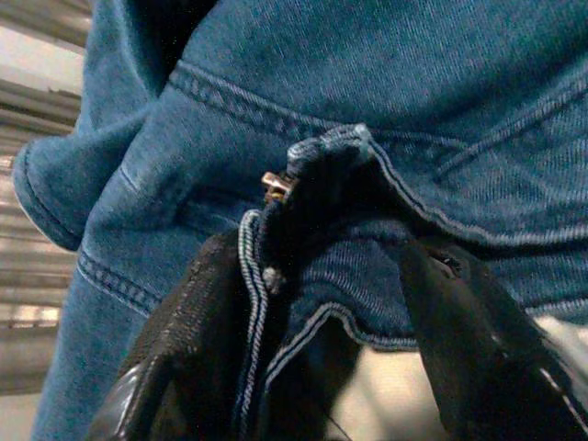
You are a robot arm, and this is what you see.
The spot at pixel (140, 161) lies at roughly 101 mm from the camera.
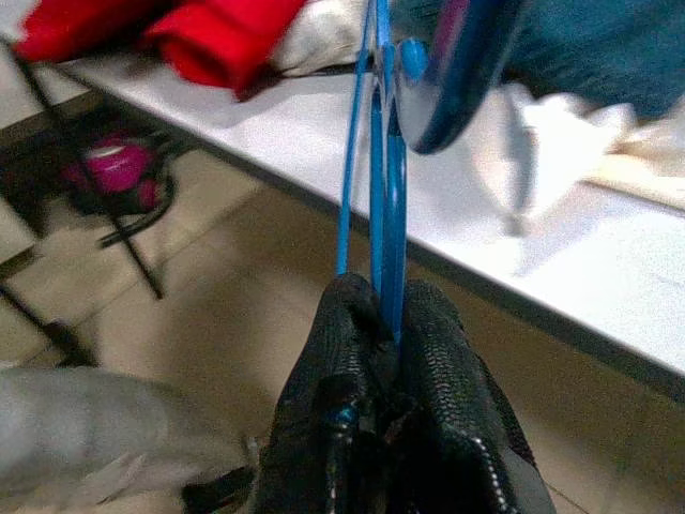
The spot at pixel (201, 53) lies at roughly 294 mm from the camera.
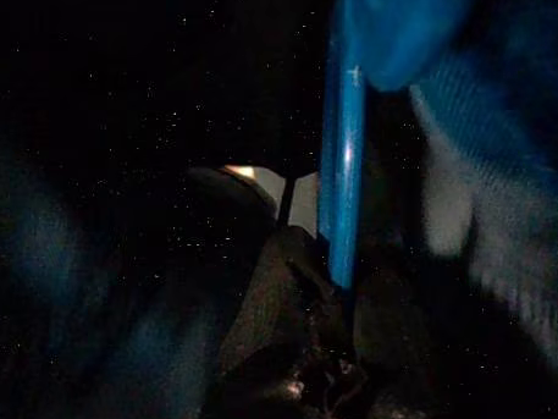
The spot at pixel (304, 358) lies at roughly 64 mm from the camera.
